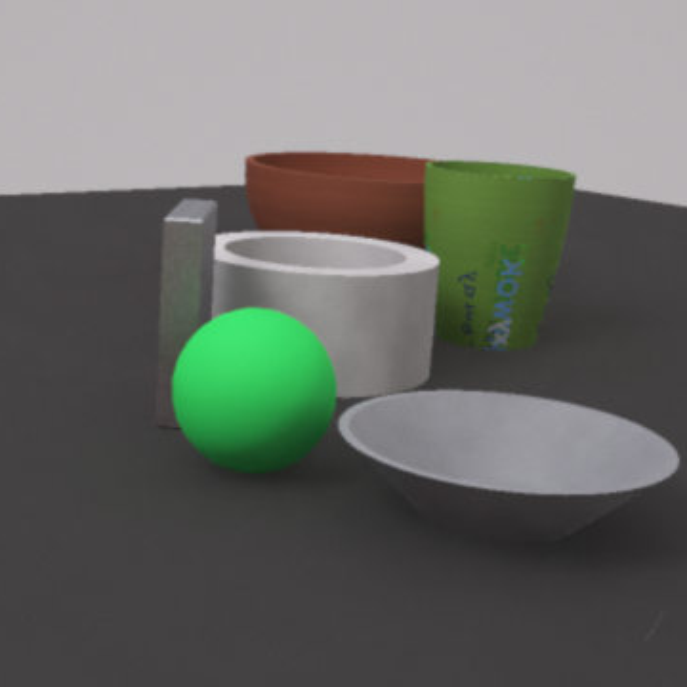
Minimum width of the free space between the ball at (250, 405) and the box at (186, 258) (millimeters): 16 millimeters
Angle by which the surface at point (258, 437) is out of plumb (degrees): 18 degrees
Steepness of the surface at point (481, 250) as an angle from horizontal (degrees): 83 degrees
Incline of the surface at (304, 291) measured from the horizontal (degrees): 90 degrees
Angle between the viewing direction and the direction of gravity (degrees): 77 degrees
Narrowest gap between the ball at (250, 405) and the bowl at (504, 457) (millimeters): 6 millimeters
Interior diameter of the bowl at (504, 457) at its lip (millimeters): 92 millimeters
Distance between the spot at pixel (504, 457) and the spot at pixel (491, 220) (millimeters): 189 millimeters
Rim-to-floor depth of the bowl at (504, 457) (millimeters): 21 millimeters
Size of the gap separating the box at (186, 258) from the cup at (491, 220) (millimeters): 141 millimeters
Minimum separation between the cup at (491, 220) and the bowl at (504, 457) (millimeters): 164 millimeters
